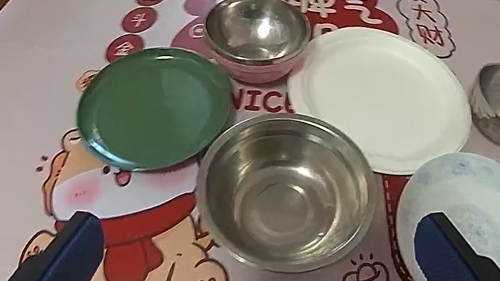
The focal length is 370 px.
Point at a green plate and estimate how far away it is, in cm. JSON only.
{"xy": [155, 107], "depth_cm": 41.1}
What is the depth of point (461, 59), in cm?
48.9
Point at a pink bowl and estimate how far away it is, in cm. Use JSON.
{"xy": [257, 40], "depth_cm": 44.3}
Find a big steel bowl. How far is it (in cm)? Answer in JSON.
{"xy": [287, 190], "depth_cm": 35.7}
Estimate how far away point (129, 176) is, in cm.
36.2
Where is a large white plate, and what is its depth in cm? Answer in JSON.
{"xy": [377, 107], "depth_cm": 42.4}
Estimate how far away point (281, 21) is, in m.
0.439
